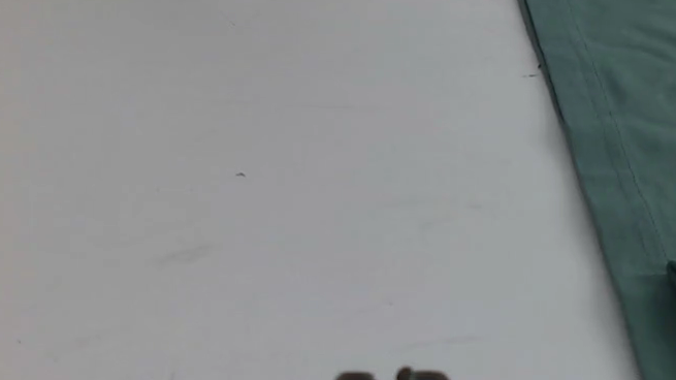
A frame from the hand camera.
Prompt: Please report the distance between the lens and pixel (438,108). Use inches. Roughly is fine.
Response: Somewhere near 16 in.

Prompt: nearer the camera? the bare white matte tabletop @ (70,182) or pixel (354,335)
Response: The closer one is pixel (354,335).

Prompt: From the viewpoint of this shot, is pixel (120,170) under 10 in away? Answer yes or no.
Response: No

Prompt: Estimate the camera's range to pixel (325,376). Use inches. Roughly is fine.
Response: About 11 in from the camera.

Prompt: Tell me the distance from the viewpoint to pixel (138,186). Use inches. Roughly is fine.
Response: Its depth is about 15 in.

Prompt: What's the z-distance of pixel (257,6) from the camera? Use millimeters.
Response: Its depth is about 484 mm.

